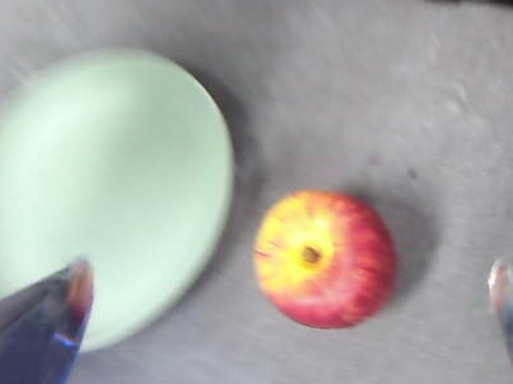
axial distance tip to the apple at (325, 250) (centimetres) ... 12.6
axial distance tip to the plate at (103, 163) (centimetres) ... 25.9
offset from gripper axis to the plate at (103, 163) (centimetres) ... 13.2 left and 7.2 down
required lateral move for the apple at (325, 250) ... right
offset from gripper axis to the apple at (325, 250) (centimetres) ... 1.4 right and 6.5 down
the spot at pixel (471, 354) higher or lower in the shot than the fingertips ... lower
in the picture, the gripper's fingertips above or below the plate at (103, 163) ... below
